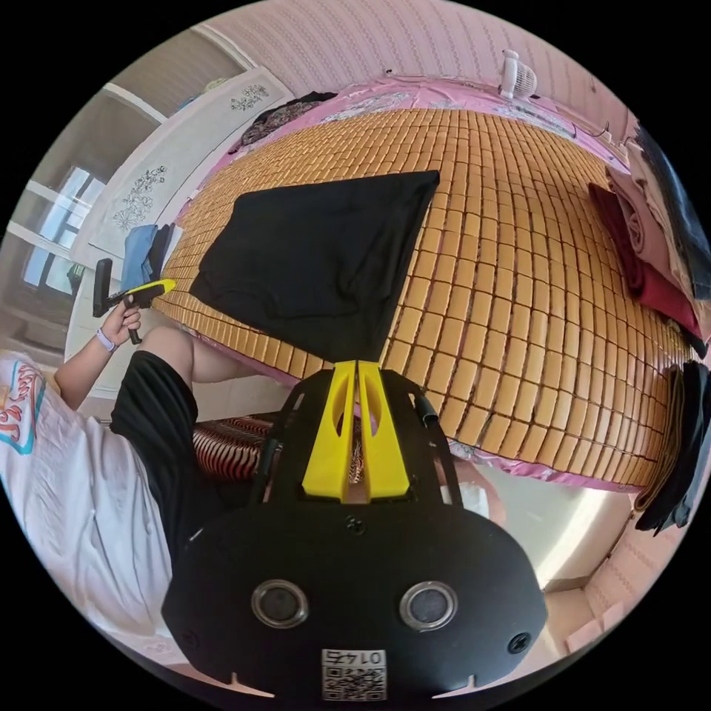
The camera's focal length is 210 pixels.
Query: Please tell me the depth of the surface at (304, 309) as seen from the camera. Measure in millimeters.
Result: 236
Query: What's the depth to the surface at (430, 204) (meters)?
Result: 0.208
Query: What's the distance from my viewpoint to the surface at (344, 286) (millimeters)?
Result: 225
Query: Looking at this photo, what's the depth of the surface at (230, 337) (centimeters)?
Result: 28.2
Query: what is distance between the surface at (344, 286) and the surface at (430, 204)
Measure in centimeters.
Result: 15.6
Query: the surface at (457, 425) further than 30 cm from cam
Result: nope
